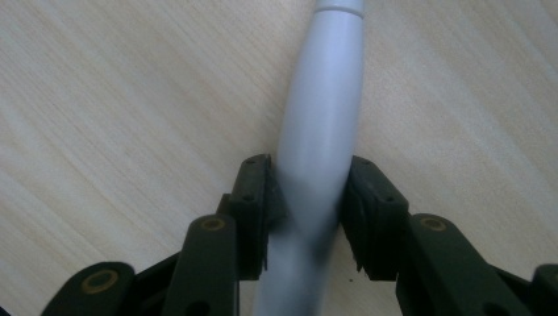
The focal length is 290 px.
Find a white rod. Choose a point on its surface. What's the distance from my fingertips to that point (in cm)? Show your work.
Where the fingertips would meet: pixel (301, 174), depth ≈ 11.2 cm
White rod: pixel (319, 129), depth ≈ 8.3 cm
Ahead = object depth - fingertip depth = 8.3 - 11.2 = -2.9 cm
Right of the fingertips ≈ 0.3 cm
Down from the fingertips ≈ -1.5 cm
Total distance = √(ahead² + right² + down²) = √((-2.9)² + 0.3² + (-1.5)²) = 3.3 cm
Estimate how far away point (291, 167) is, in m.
0.086
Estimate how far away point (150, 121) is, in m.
0.114
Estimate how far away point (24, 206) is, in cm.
12.2
